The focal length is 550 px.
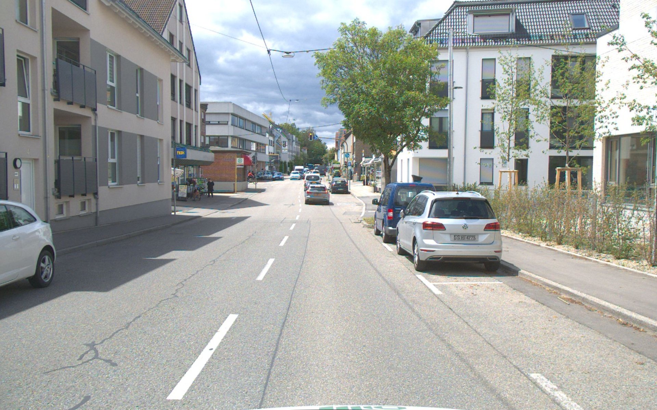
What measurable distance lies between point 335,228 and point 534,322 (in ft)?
51.2

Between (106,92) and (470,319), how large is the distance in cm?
1804

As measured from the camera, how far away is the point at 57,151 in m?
19.5

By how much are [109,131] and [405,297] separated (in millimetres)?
16933

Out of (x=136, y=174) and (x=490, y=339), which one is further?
(x=136, y=174)

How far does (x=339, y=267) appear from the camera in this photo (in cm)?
1170

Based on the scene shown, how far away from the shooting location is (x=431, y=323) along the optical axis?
22.5 ft

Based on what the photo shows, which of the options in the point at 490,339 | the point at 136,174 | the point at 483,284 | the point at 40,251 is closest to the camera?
the point at 490,339

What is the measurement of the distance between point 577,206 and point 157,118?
20.6m

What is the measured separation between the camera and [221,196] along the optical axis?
51.3 meters

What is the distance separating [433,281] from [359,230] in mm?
11250

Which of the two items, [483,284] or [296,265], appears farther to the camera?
[296,265]

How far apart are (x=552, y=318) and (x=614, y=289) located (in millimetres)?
2060

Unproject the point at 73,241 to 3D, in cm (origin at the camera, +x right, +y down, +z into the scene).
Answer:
(-716, 105, 1517)

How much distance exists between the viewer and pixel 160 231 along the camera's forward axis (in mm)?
20740

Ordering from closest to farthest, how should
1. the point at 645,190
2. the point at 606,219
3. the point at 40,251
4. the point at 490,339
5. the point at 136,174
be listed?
the point at 490,339 → the point at 40,251 → the point at 645,190 → the point at 606,219 → the point at 136,174

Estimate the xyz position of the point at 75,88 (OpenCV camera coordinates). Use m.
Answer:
(-8.34, -3.49, 17.82)

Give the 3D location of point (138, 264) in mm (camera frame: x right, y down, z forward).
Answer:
(-4142, 1274, 11679)

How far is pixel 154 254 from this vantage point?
43.9ft

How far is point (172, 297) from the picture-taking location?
26.7ft

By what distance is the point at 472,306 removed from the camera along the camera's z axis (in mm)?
7937

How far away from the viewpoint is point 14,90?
1456 cm

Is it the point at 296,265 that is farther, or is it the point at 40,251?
the point at 296,265
